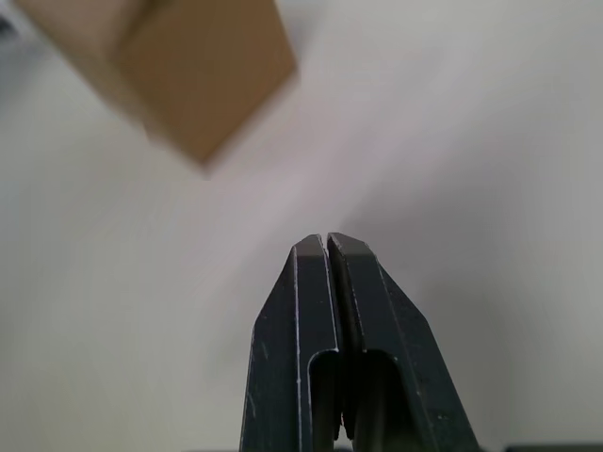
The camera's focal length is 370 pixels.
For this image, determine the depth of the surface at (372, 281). 0.070 m
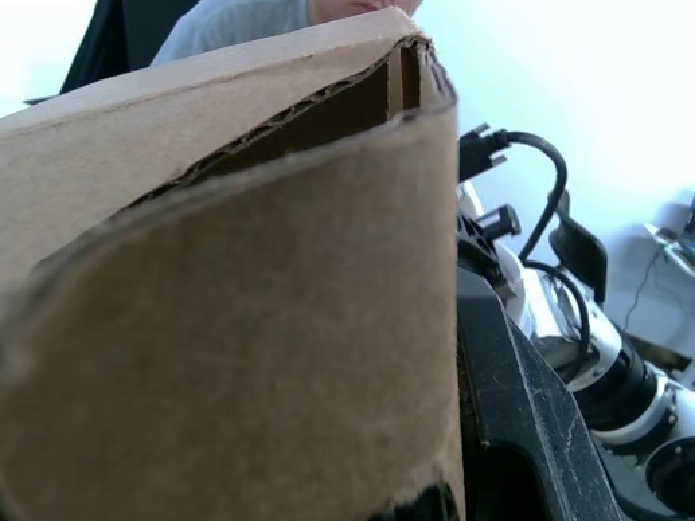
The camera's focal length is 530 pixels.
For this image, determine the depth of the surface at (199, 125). 0.077 m
